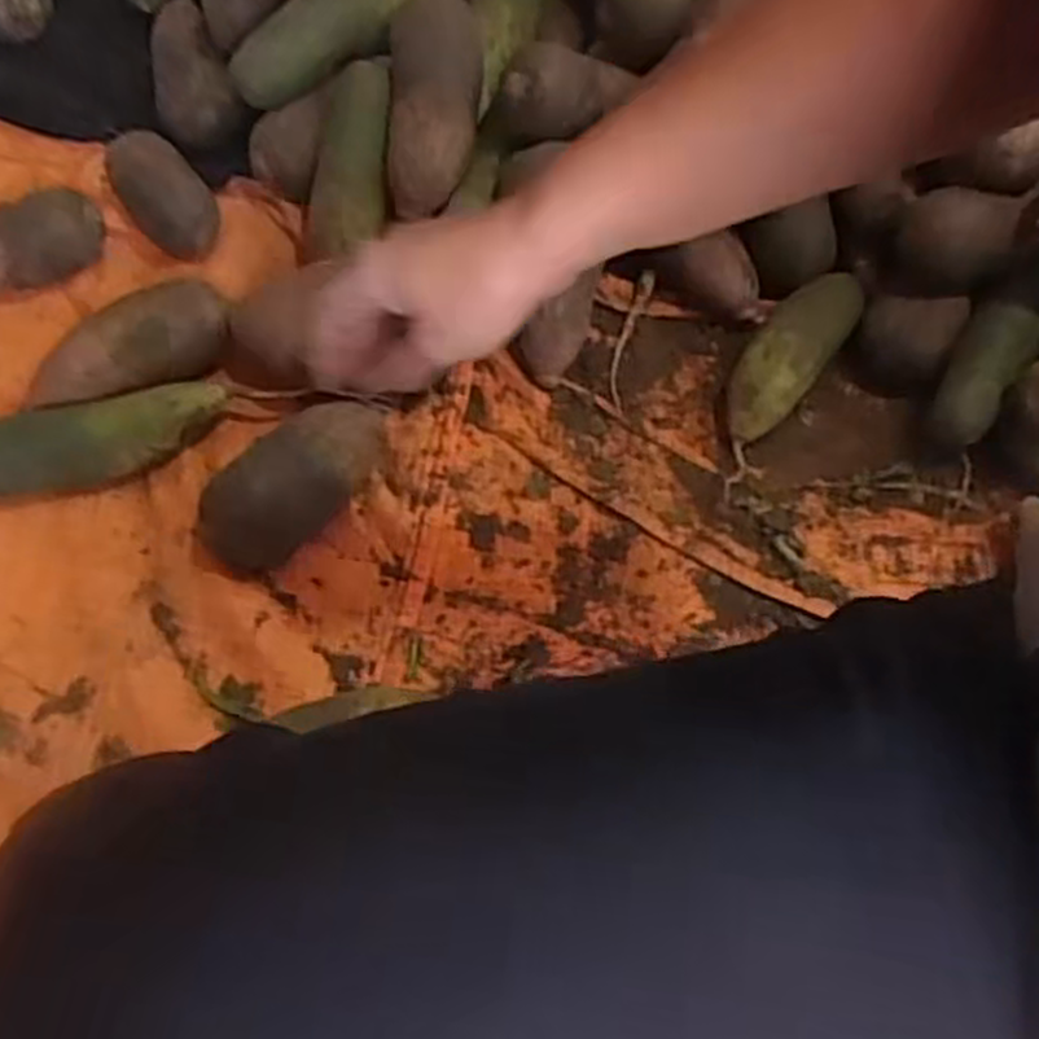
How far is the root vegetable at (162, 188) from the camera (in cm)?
81.3
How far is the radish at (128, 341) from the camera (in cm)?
73.7
